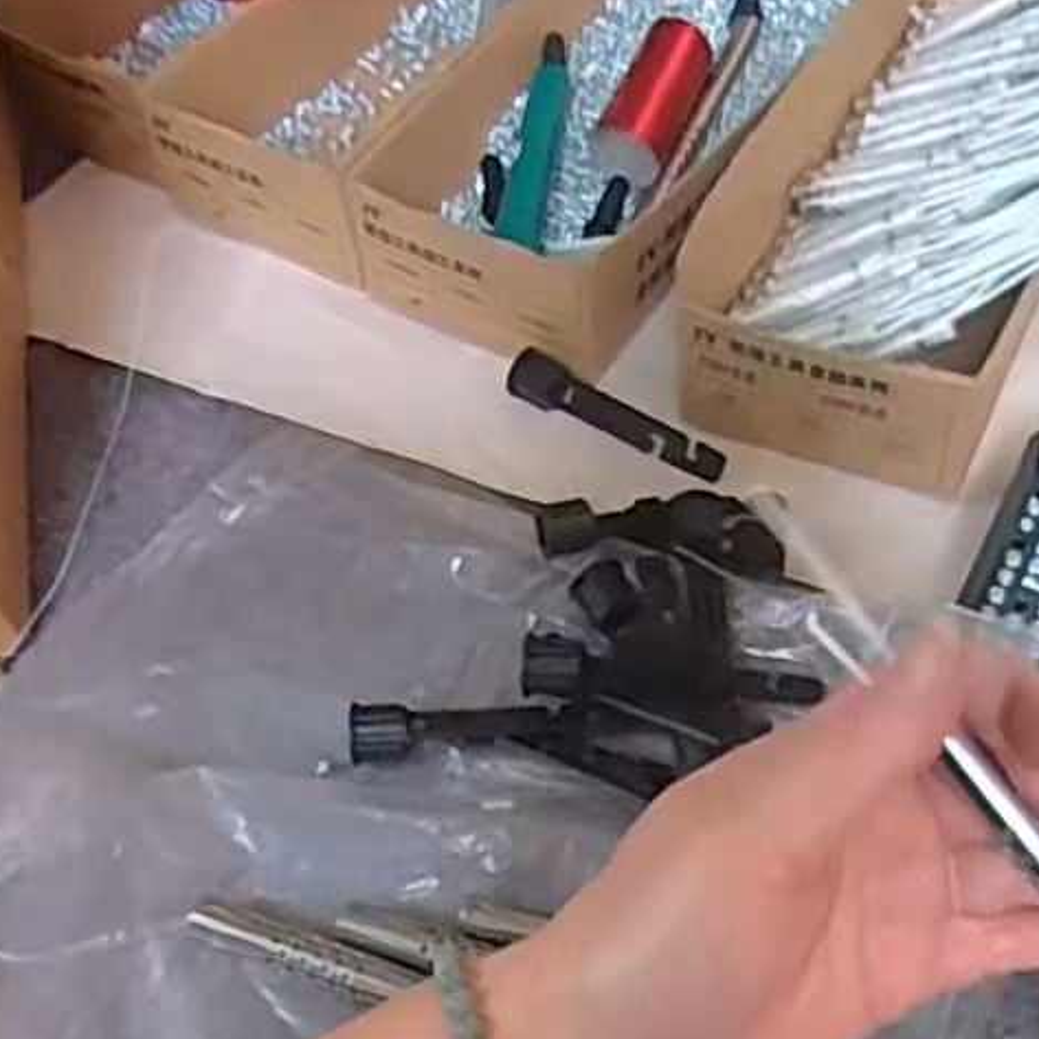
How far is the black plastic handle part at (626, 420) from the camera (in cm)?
43.4
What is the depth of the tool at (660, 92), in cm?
47.9
